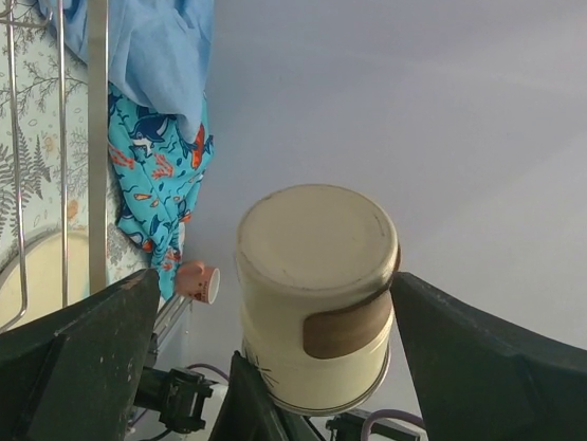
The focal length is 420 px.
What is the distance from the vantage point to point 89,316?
0.314 feet

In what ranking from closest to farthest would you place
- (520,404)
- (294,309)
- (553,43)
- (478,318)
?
(520,404), (478,318), (294,309), (553,43)

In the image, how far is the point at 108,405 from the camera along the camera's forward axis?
0.342 feet

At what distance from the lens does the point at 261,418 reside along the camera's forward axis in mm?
193

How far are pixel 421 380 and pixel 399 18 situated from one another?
699 mm

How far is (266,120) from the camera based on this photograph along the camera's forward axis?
0.774m

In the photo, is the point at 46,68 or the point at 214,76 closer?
the point at 46,68

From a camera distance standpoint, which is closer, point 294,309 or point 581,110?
point 294,309

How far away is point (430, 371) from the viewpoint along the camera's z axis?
0.368 ft

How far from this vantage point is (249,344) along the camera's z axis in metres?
0.183

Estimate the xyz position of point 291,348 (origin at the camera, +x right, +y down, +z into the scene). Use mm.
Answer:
(-1, 49, 158)

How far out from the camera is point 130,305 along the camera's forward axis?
12.0cm

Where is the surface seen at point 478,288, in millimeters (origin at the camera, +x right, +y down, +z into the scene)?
(362, 133, 819)

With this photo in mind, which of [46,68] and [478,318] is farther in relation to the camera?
[46,68]

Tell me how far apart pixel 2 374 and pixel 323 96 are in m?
0.735

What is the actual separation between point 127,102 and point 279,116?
343 millimetres

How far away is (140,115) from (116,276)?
22.4 cm

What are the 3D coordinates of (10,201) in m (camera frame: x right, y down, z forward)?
(-0.246, -0.017, 0.348)

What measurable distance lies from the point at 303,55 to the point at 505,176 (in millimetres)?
413

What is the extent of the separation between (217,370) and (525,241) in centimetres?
73.2

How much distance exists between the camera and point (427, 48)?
27.56 inches

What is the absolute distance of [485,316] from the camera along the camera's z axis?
10.0 cm

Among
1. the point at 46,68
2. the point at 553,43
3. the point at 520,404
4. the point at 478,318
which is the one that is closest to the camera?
the point at 520,404
